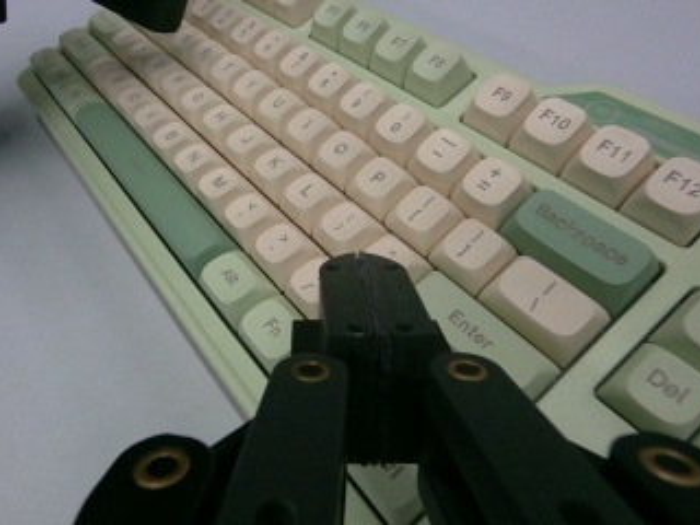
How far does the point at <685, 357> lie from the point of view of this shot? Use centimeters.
Estimated at 11.2 centimeters.
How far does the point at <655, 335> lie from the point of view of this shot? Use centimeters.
Estimated at 11.8 centimeters.
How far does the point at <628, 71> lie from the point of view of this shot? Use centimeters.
Estimated at 20.2 centimeters.
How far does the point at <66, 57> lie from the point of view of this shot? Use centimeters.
Estimated at 24.1 centimeters.
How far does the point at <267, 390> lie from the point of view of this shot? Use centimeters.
Estimated at 6.5 centimeters.
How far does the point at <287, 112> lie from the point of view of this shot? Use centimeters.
Estimated at 17.7 centimeters.
